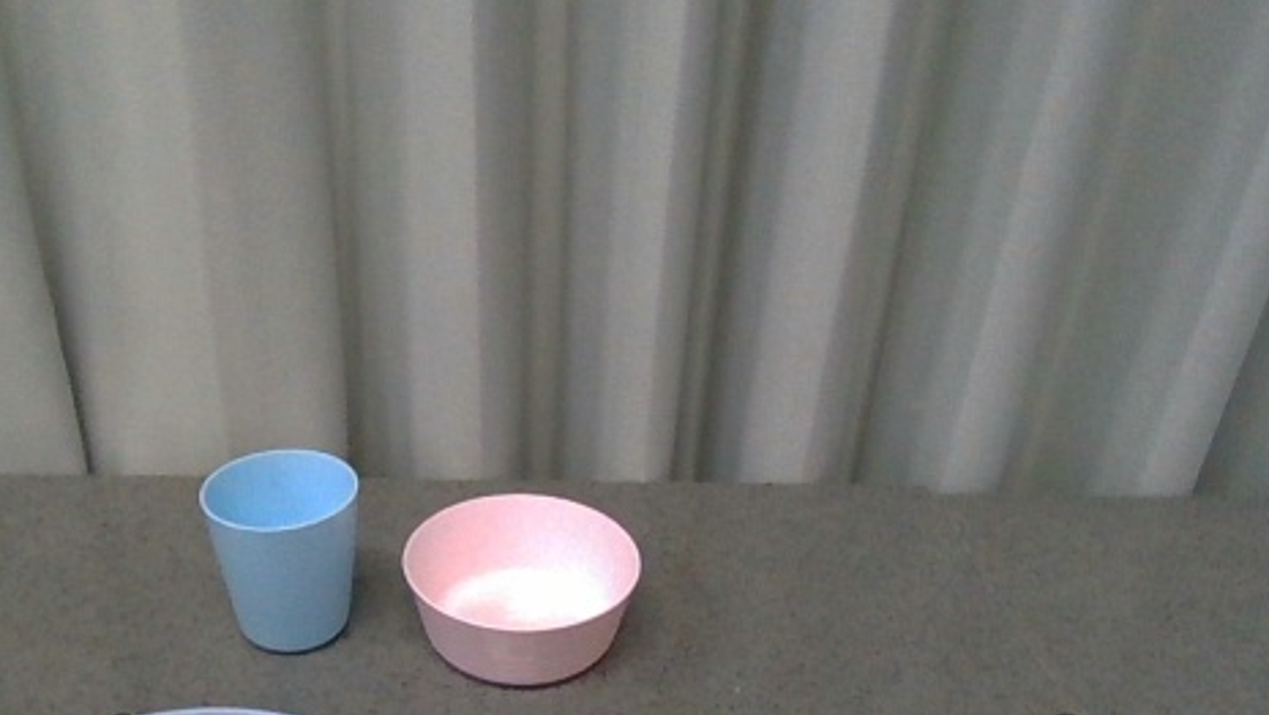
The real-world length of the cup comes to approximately 10 cm.
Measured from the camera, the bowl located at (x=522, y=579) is 60 cm away.
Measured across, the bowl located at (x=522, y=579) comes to 11 cm.
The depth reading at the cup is 54 cm.
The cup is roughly 7 cm across.
